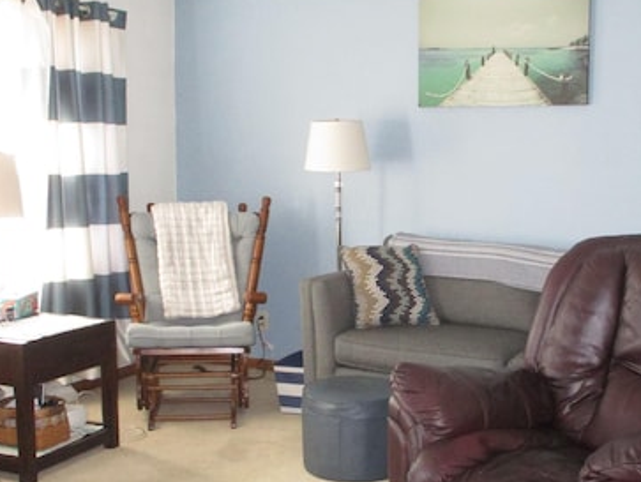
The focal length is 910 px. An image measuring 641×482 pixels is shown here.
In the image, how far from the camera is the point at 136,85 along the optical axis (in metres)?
5.30

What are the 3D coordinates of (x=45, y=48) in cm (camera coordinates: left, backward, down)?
(133, -456, -93)

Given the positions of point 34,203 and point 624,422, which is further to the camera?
point 34,203

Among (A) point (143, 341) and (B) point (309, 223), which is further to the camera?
(B) point (309, 223)

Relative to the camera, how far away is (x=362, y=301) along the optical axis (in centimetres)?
438

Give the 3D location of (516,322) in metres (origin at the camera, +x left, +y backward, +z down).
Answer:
(-0.95, -4.32, 0.39)

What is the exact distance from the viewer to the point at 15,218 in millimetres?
4214

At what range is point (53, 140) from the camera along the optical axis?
15.2ft

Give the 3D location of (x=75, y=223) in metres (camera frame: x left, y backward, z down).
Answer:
(1.25, -4.73, -0.09)

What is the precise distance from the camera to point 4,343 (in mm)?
3593

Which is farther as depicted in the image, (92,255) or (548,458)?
(92,255)

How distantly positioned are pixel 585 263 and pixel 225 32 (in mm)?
3095

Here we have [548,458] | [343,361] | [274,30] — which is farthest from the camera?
[274,30]

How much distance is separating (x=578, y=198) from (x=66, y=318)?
2528 millimetres

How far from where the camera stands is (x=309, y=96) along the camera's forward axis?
5.19 metres

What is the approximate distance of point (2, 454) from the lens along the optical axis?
12.2 feet

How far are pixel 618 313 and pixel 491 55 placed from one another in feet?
7.01

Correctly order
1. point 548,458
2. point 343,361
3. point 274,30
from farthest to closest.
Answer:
point 274,30, point 343,361, point 548,458

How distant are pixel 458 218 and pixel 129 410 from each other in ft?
6.47

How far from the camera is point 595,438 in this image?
9.07 feet

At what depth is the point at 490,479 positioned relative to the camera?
2473mm

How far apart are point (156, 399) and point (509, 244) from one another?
1.91m

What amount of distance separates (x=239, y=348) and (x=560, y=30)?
2.22m
